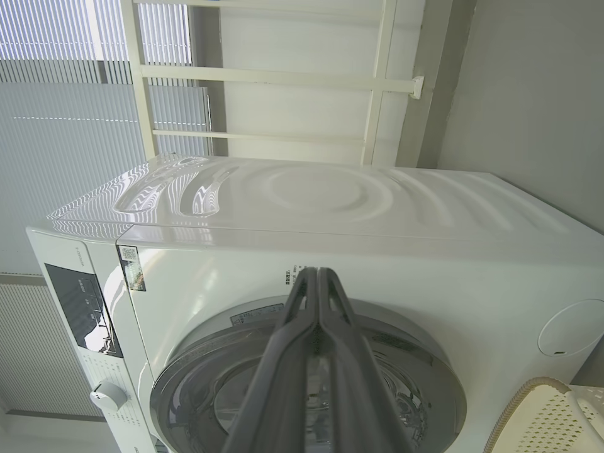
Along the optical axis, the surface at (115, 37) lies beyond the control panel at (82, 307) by 0.77 meters.
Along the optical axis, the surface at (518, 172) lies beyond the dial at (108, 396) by 0.17 meters.
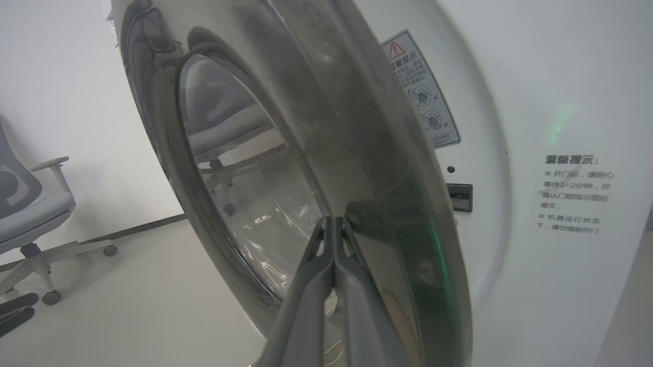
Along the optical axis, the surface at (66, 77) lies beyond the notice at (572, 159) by 1.07 meters.
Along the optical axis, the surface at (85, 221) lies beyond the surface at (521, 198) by 1.38 meters.
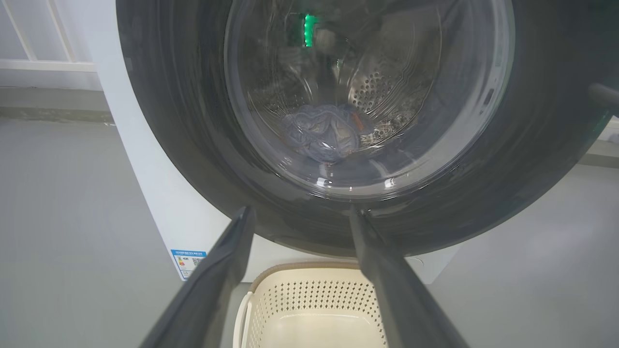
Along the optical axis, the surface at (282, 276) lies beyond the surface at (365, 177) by 0.07 meters.
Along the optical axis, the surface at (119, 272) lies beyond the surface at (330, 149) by 0.12 meters.
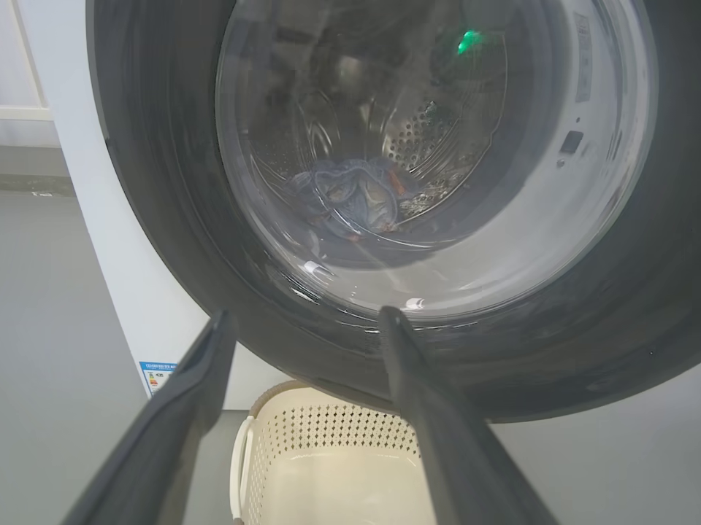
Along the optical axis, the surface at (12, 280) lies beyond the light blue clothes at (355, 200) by 0.27 meters.
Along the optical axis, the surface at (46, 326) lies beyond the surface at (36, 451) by 0.19 meters.
